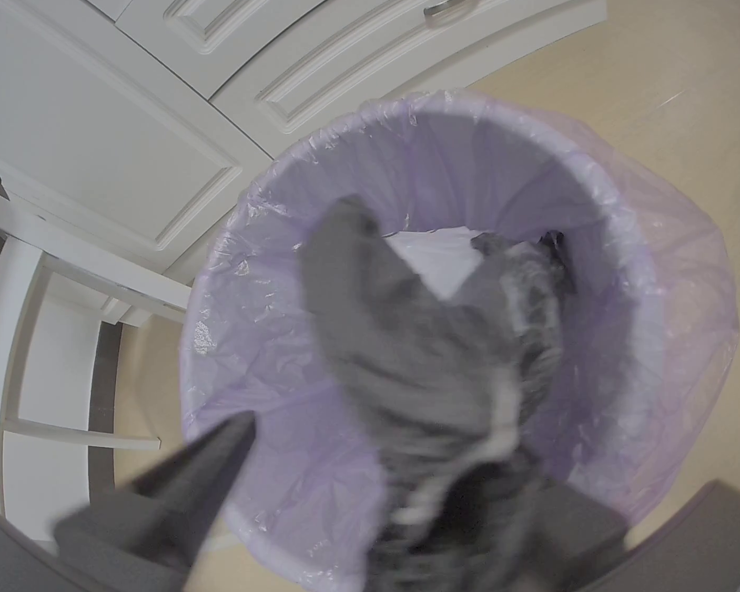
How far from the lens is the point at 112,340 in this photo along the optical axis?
785mm

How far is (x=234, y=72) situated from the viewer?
11.21 inches

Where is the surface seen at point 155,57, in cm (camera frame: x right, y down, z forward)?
(-28.1, -32.2, 21.5)

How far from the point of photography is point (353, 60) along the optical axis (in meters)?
0.329

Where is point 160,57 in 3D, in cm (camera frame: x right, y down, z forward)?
(-27.6, -32.2, 21.9)

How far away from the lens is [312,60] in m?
0.311

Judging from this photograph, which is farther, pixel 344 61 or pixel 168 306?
pixel 344 61

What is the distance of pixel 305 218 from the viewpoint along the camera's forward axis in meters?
0.188

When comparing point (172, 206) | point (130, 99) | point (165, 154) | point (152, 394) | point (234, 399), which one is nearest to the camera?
point (234, 399)

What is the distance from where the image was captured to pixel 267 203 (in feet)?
0.557

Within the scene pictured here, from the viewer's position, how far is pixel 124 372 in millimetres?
749

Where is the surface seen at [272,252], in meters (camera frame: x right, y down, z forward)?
(-0.069, -0.031, 0.184)

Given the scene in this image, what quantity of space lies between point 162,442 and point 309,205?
72.3cm

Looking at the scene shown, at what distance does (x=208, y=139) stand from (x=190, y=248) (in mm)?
293

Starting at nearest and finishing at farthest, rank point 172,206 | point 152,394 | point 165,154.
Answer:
point 165,154, point 172,206, point 152,394

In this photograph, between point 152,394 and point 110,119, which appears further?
point 152,394

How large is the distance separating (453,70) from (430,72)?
47 mm

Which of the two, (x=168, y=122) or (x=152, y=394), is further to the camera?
(x=152, y=394)

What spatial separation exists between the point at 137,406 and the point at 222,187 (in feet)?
2.413

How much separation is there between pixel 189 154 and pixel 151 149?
2.62 inches

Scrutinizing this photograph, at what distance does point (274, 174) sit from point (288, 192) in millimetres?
16

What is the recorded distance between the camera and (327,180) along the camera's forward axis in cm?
18.1

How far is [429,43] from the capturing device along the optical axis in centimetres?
33.2
